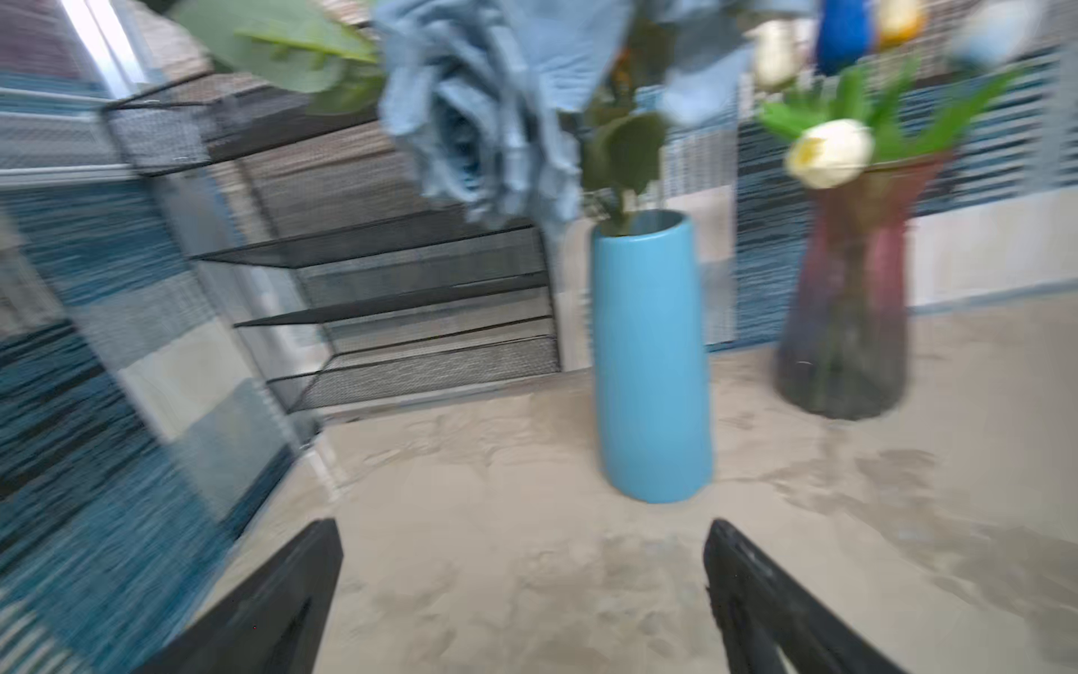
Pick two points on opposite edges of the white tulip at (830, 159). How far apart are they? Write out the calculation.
Physical span ≈ 3.6 cm
Edges: (819, 124), (839, 184)
Span in the image = √((839 - 819)² + (184 - 124)²) = 63 px
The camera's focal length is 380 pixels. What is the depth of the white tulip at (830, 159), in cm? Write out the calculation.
Distance = focal length × physical span / span in the image = 380 × 3.6 / 63 = 21.7 cm
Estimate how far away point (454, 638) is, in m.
0.267
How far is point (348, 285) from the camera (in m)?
0.499
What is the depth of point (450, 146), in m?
0.158
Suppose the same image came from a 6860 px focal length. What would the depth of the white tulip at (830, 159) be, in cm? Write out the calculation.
Distance = focal length × physical span / span in the image = 6860 × 3.6 / 63 = 392.0 cm
